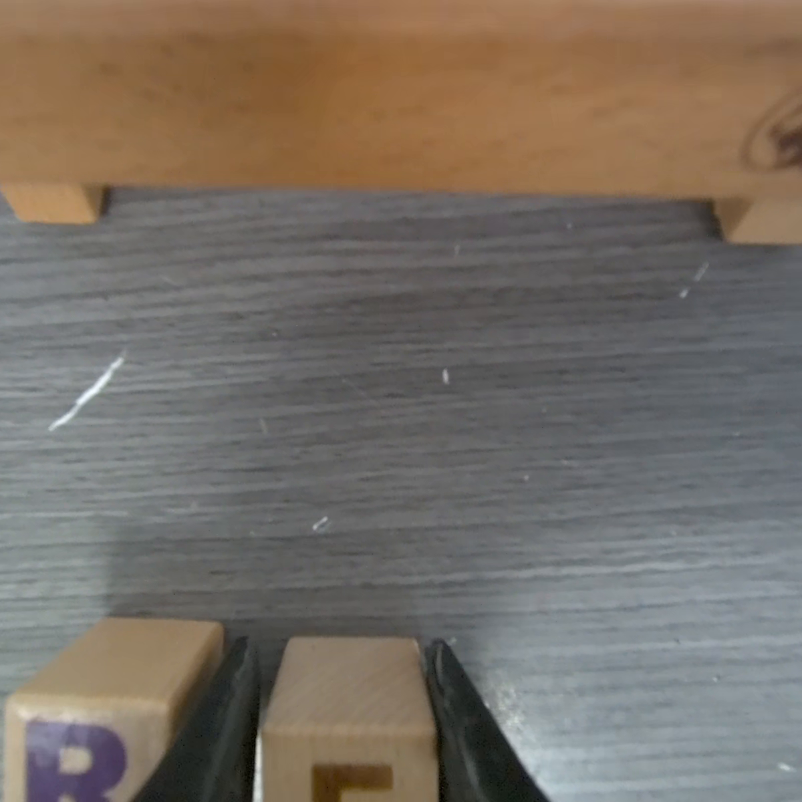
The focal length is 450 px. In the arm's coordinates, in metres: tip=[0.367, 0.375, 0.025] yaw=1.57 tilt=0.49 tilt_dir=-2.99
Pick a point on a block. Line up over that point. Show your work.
Block: at (350, 730)
Spot straight below the gripper: (362, 660)
Gap right in the picture ≈ 0.000 m
Gap up in the picture ≈ 0.000 m
Picture right, in the arm's axes = (cos(yaw), sin(yaw)) = (cos(1.57), sin(1.57)) = (0.001, 1.000)
Picture up, in the arm's axes = (-sin(yaw), cos(yaw)) = (-1.000, 0.001)
Move = gap right × picture right + gap up × picture up = 0.000 × (0.001, 1.000) + 0.000 × (-1.000, 0.001) = (0.000, 0.000) m
Goal = tip + move = (0.367, 0.375) + (0.000, 0.000) = (0.367, 0.375) m
Length of the move = √(0.000² + 0.000²) = 0.000 m
Already lined up (within 0.02 m)? 0.000 < 0.02, so yes
